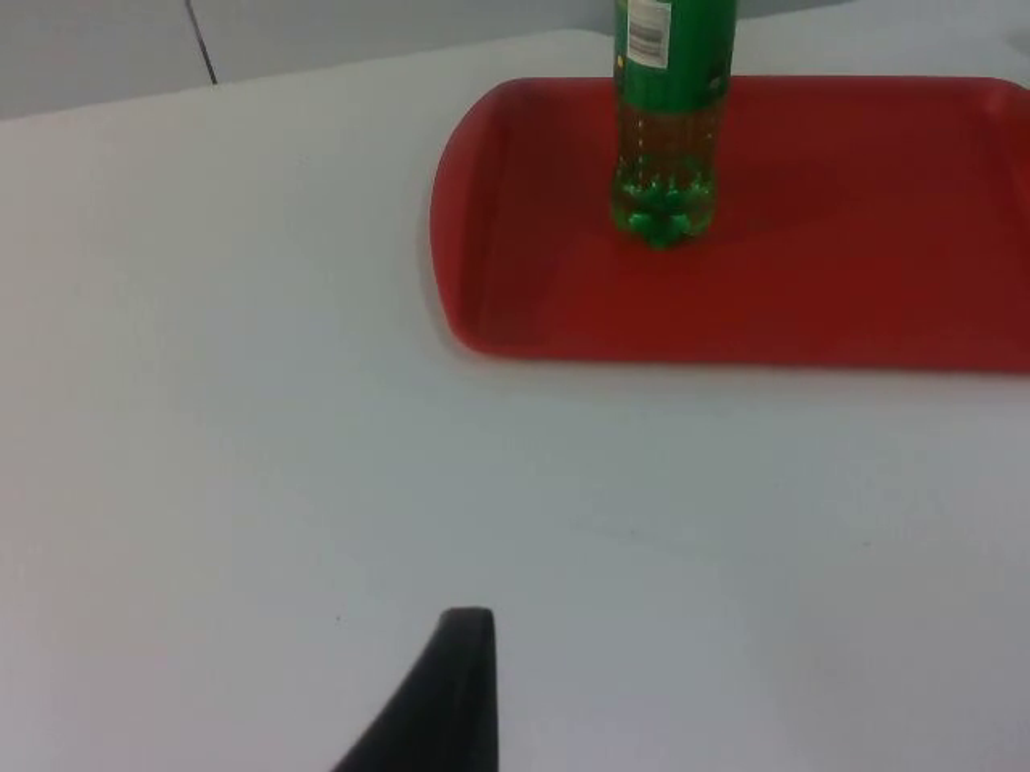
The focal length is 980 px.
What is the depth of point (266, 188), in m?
0.636
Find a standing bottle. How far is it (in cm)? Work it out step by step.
Location: (665, 147)
Opposite edges: (616, 123), (719, 125)
Size in the image = √((719 - 616)² + (125 - 123)²) = 103 px
Actual size ≈ 5.4 cm
Depth = focal length · actual size / size in the image = 980 · 5.4 / 103 = 51.4 cm
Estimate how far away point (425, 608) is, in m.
0.438
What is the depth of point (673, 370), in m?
0.521
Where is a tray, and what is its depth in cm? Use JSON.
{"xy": [803, 304], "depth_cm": 54.2}
